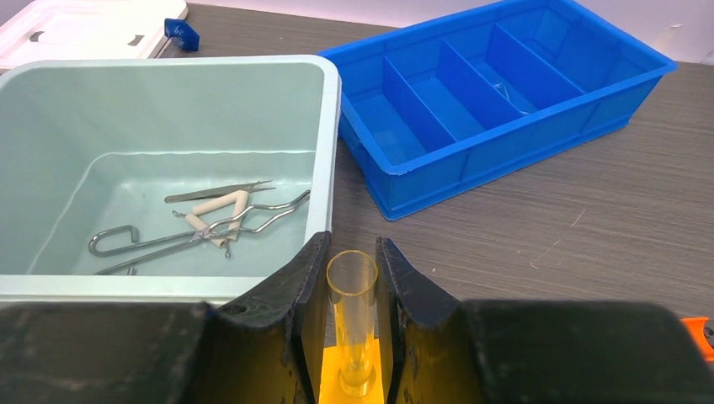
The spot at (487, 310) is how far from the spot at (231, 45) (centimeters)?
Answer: Roughly 64.6 cm.
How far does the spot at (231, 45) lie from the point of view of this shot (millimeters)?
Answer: Around 582 mm.
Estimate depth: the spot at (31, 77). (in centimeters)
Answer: Roughly 31.5 cm from the viewpoint.
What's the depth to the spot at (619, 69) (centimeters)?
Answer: The spot at (619, 69) sits about 42.3 cm away.
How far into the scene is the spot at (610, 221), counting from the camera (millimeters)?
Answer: It's about 372 mm away.
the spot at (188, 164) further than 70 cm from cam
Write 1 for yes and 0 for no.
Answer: 0
